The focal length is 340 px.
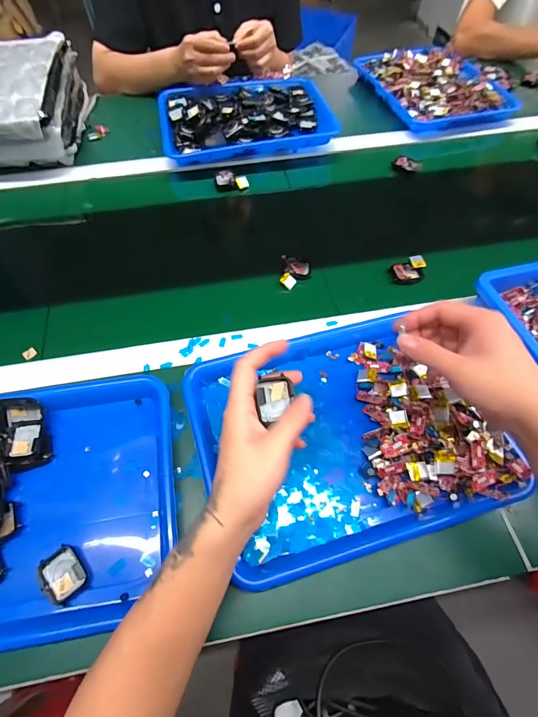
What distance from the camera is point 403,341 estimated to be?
1.049ft

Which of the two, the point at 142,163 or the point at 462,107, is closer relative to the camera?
the point at 142,163

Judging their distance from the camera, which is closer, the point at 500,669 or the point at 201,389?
the point at 201,389

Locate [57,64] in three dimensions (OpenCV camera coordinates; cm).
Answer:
(-38.7, -52.7, 66.2)

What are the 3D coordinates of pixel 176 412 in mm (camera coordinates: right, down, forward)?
(-116, 70, 411)

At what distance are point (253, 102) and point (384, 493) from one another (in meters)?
0.758

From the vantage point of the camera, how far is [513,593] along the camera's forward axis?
91.8cm

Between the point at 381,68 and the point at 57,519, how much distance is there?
3.497 ft

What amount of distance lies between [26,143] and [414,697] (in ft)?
3.149

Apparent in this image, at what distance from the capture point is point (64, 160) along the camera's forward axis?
66.5 centimetres

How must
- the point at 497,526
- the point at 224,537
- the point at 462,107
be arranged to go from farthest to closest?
1. the point at 462,107
2. the point at 497,526
3. the point at 224,537

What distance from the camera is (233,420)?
265 millimetres

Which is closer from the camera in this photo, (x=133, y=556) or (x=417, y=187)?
(x=133, y=556)

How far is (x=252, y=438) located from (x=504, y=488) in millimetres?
282

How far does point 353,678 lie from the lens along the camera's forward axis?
337 millimetres

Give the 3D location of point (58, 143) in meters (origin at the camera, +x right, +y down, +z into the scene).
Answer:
(-0.374, -0.370, 0.627)

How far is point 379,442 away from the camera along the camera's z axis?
0.376 m

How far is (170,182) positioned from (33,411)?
521mm

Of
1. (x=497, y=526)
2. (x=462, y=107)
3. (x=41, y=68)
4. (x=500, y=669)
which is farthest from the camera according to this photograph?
(x=500, y=669)

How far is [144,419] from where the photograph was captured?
0.403 m

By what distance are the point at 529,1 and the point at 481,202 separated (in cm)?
45.7

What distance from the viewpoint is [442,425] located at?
37.4cm

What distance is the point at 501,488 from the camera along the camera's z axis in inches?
14.01
